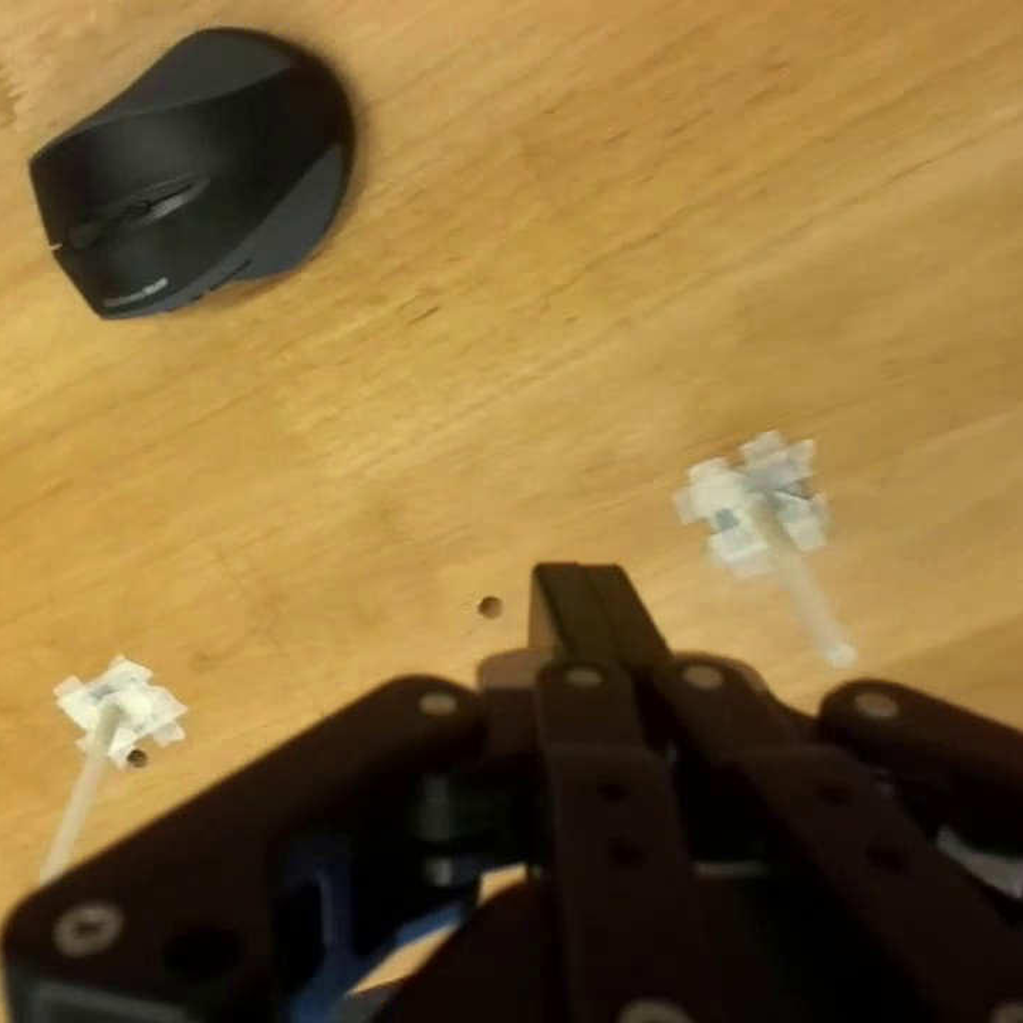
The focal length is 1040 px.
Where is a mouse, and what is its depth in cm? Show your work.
Location: (203, 162)
Opposite edges: (72, 283), (339, 76)
Size in pixels = sqrt((339 - 72)**2 + (283 - 76)**2) = 338 px
Actual size ~ 10.4 cm
Depth = focal length * actual size / size in pixels = 1040 * 10.4 / 338 = 32.0 cm
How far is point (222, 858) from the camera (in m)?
0.094
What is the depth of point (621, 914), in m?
0.080
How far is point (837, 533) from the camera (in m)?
0.362
